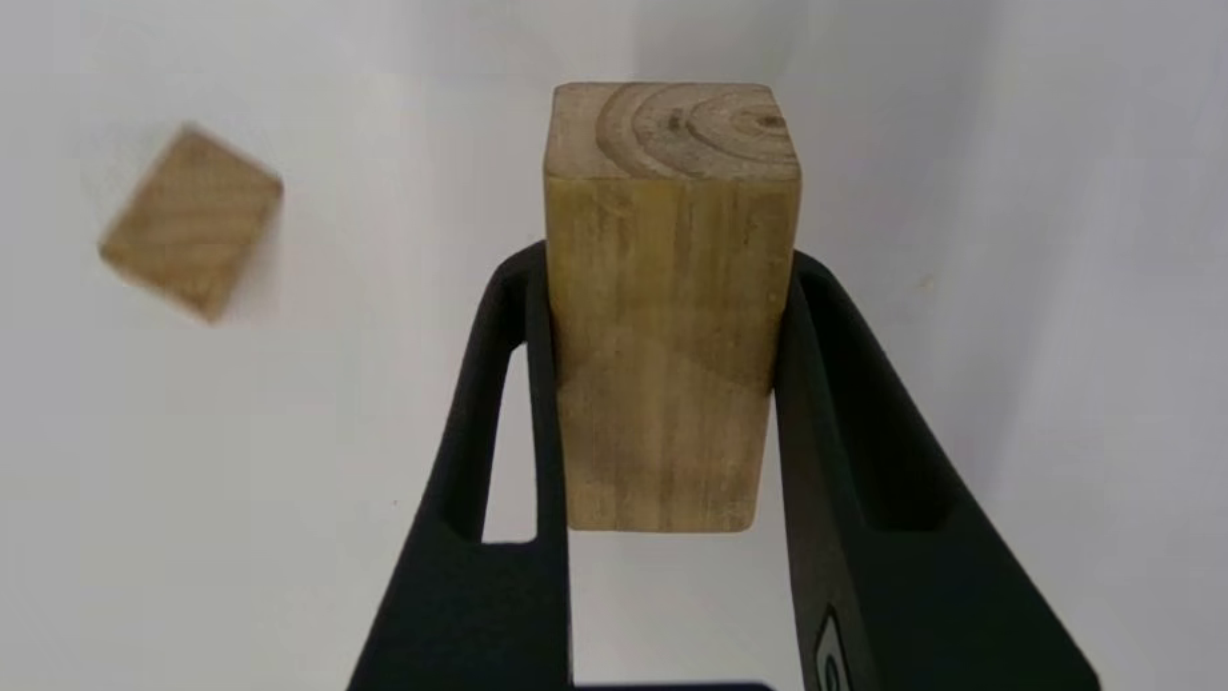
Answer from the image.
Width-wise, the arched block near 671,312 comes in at 2.9 cm.
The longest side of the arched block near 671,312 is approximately 6.5 cm.
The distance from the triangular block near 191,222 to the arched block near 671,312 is 12.9 cm.
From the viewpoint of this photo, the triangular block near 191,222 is 18.9 cm away.
